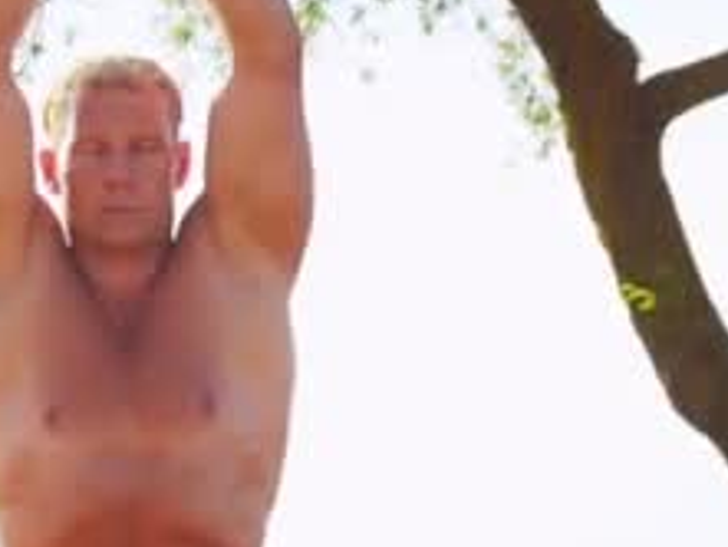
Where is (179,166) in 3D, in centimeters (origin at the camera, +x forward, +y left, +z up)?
(494, 36, 21)

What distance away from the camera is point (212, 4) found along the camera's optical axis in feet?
16.1

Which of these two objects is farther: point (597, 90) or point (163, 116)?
point (597, 90)

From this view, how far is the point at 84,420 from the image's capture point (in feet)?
15.5

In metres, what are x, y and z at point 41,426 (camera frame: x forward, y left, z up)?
(4.71, 0.60, -0.28)

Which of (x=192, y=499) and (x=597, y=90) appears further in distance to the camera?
(x=597, y=90)

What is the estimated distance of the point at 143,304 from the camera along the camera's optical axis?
4.85 metres

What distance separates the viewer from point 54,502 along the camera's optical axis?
15.5ft

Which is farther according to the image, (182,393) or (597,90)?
(597,90)

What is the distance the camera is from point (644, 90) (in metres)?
16.4

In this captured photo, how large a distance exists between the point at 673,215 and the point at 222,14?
11.6 meters

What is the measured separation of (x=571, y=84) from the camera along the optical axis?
16349 millimetres

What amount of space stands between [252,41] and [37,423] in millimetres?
822

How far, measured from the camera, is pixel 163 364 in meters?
4.78

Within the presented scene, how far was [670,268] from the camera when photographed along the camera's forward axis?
52.7 feet

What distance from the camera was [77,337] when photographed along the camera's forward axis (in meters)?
4.77

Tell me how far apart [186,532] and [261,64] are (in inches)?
34.9

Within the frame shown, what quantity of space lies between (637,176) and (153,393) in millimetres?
11676

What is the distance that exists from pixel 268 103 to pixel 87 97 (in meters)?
0.34

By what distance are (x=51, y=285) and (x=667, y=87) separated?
11983 millimetres

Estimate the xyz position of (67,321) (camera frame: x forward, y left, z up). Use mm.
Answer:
(4770, 555, -89)
